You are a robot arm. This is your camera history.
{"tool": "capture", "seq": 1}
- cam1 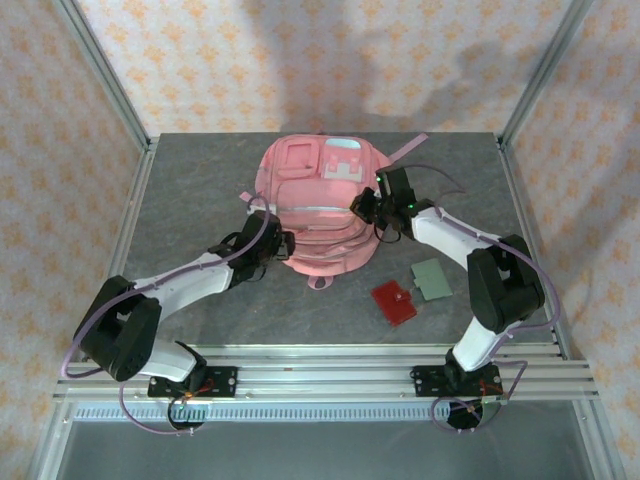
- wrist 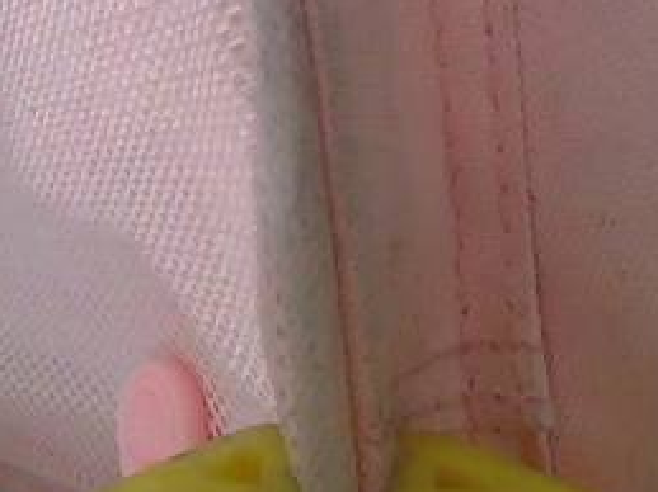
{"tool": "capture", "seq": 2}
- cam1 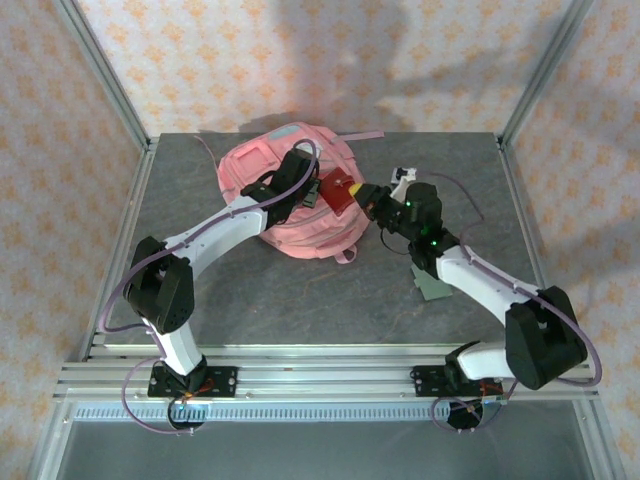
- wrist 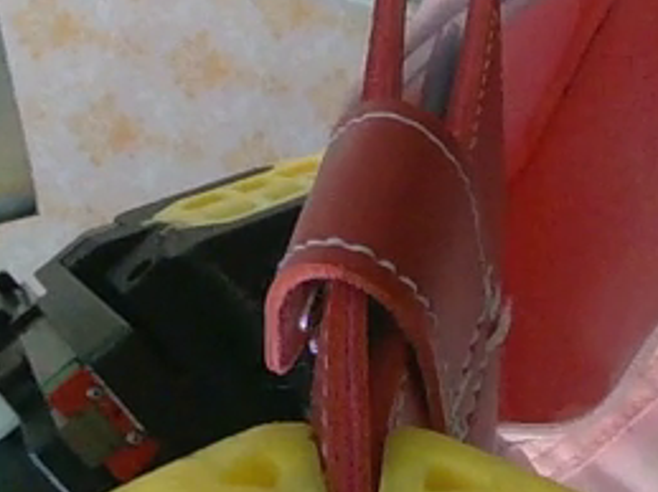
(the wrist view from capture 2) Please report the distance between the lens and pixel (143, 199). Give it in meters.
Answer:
0.780 m
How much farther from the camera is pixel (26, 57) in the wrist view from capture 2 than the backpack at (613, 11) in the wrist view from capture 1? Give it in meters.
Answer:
0.669 m
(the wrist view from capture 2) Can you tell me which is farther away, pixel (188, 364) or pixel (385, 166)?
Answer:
pixel (188, 364)
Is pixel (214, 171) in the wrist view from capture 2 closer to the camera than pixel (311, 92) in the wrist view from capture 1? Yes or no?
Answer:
no
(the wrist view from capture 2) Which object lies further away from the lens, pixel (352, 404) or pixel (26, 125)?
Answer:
pixel (26, 125)
